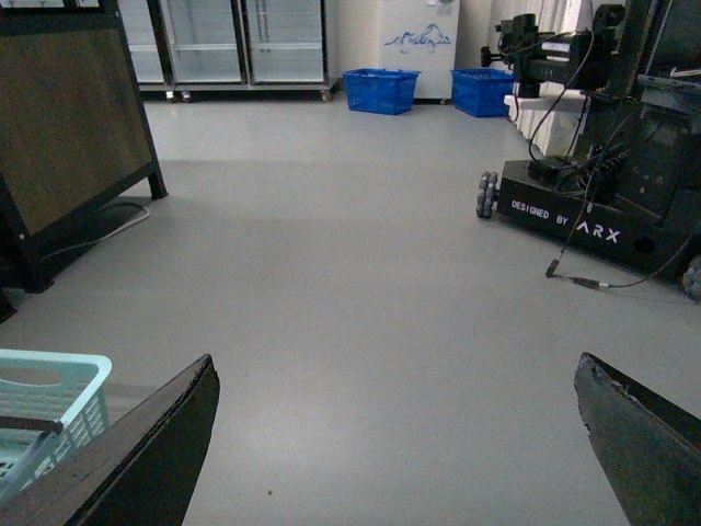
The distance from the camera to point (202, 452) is 3.6in.
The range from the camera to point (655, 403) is 3.1in.
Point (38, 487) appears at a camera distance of 2.5in.
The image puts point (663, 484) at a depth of 2.9in.
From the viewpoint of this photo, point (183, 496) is 3.3in away.
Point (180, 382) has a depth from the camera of 3.4in.
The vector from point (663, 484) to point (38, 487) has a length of 3.9in.
